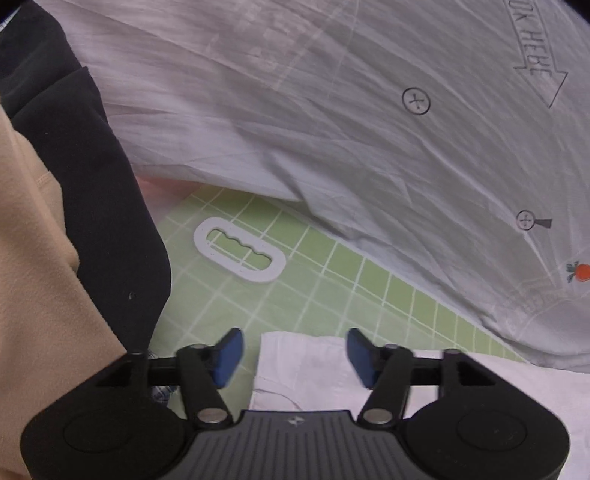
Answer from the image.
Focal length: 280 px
The camera sees point <188, 202> at a depth of 31.1 cm.
From point <495, 310> to point <275, 229> it is 33.7 cm.
Looking through the camera, point <495, 310> is about 32.6 cm away.
